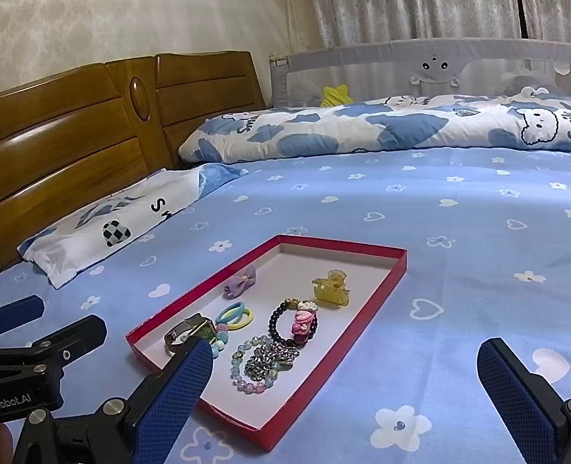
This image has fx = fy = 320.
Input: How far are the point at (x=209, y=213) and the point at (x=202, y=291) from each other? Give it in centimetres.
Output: 39.4
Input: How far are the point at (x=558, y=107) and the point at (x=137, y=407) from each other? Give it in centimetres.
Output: 134.2
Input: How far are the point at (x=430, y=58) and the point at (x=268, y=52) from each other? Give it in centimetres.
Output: 114.1
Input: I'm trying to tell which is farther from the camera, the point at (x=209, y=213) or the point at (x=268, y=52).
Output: point at (x=268, y=52)
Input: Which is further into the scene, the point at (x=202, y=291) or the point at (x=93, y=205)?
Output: point at (x=93, y=205)
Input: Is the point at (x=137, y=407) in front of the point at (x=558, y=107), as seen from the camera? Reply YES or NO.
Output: YES
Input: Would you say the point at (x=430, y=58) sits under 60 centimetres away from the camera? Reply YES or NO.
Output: NO
